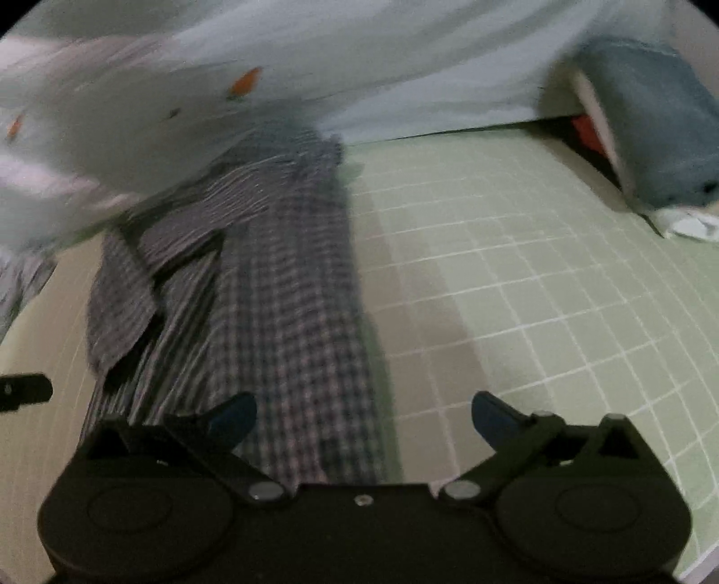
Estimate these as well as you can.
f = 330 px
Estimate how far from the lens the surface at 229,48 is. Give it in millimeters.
305 mm
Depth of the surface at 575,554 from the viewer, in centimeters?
3 cm
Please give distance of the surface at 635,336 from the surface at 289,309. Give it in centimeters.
27 cm
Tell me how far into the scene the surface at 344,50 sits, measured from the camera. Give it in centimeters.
34 cm
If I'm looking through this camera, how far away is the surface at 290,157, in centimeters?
39 cm
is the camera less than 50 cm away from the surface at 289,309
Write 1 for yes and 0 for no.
1
